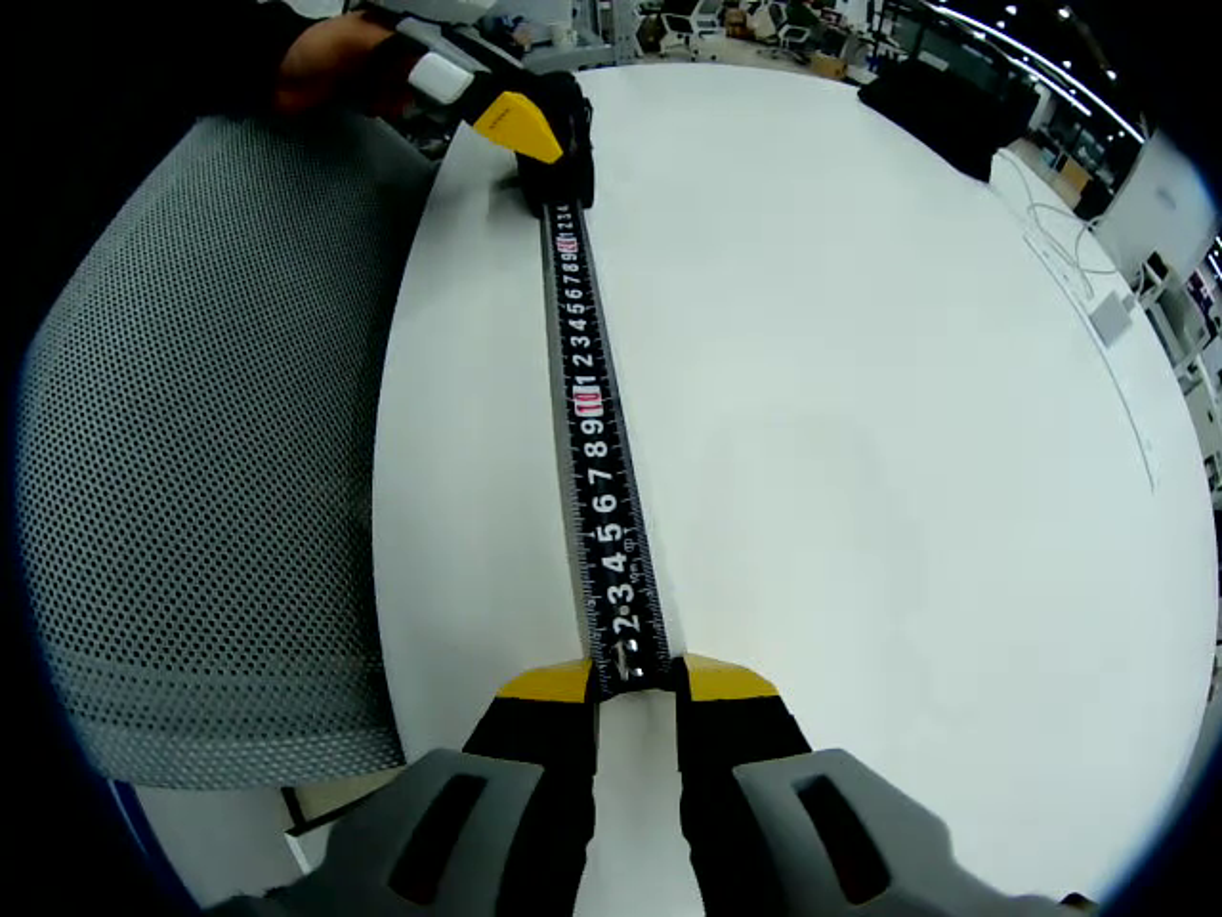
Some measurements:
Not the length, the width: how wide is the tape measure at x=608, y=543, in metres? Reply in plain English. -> The true width of the tape measure at x=608, y=543 is 0.024 m.
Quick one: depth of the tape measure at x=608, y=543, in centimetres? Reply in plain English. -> The camera is separated from the tape measure at x=608, y=543 by 13.2 cm.
